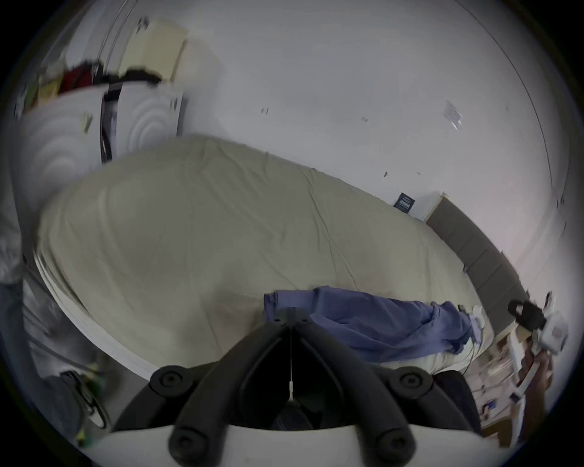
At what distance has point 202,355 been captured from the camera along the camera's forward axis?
0.579 ft

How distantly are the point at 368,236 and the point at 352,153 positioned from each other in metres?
0.783

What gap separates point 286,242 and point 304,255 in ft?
0.171

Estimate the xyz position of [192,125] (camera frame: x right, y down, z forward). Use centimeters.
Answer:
(-75.9, -83.1, 100.9)

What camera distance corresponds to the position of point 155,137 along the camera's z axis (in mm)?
732

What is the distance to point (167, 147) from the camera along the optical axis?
606 mm

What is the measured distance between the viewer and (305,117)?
976 millimetres

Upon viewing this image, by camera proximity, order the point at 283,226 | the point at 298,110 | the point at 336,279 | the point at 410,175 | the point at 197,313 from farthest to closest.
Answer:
the point at 410,175
the point at 298,110
the point at 283,226
the point at 336,279
the point at 197,313

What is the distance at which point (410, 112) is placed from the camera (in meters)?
0.846

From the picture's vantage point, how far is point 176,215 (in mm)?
338

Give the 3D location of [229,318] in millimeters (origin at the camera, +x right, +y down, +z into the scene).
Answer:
(-94, 127, 230)

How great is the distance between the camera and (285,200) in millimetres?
562

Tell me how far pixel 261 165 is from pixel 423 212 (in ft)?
4.766

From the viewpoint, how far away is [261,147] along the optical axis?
43.69 inches

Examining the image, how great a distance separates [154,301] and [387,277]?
54.0 centimetres

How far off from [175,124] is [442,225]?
7.034 feet

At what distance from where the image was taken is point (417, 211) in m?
1.295

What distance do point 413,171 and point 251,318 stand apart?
1.484m

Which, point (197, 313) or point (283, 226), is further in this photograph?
point (283, 226)

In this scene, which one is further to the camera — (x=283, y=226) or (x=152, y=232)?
(x=283, y=226)

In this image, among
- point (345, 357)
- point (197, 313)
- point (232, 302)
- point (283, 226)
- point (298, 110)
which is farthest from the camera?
point (298, 110)

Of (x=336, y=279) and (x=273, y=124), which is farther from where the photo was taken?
(x=273, y=124)

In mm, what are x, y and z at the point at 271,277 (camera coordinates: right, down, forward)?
(-38, 81, 317)
